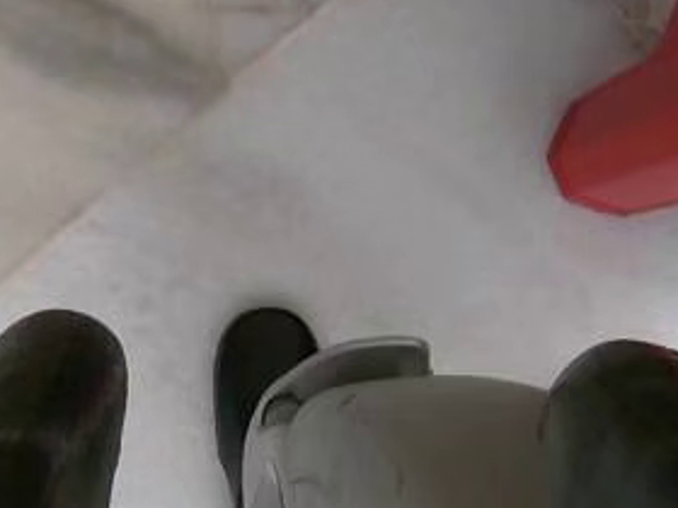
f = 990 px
Please report the distance between the lens and the point at (541, 243).
Answer:
Depth: 65.7 centimetres.
distance from camera to the point at (492, 315)?
Answer:
65.1 centimetres.
camera to the point at (512, 293) distance pls
Answer:
Approximately 65.3 centimetres.
How far is the point at (405, 20) from where the picture was taken?
Answer:
Around 65.4 centimetres.
Tell me how far into the scene the point at (449, 13) sits, measured from the camera.
Answer:
The camera is 65.8 centimetres from the point at (449, 13).
what is distance of the point at (555, 119) to the camera
Answer:
Roughly 66.1 centimetres from the viewpoint.
So is the point at (223, 414) further from the camera than 30 centimetres, would you say? (Y/N)
Answer:
Y
